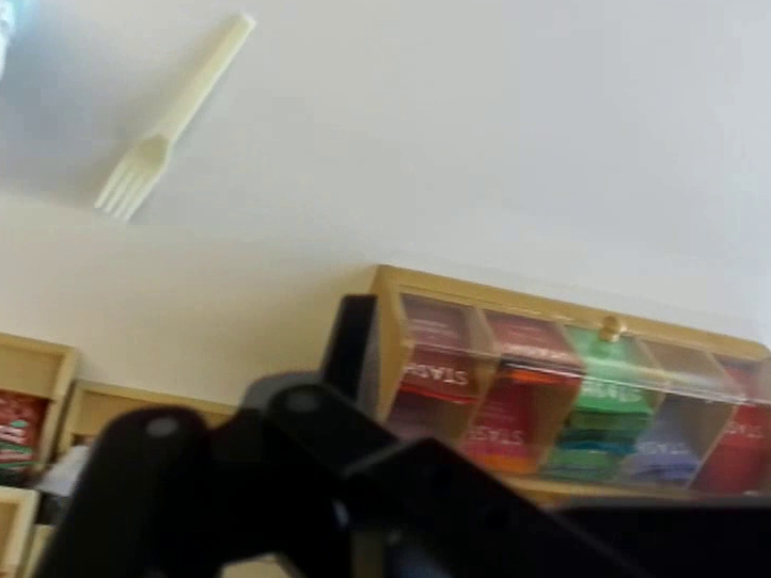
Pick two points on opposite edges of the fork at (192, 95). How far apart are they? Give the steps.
Physical size ≈ 15.4 cm
Opposite edges: (107, 214), (250, 17)
Apparent size = √((250 − 107)² + (214 − 17)²) = 243 px
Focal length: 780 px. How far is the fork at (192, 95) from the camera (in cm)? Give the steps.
Depth = focal length × physical size ÷ apparent size = 780 × 15.4 ÷ 243 = 49.4 cm
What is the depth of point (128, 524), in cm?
8.9
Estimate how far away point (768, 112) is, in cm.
56.6
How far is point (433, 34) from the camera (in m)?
0.49
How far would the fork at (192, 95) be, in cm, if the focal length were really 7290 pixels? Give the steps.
Depth = focal length × physical size ÷ apparent size = 7290 × 15.4 ÷ 243 = 462.0 cm
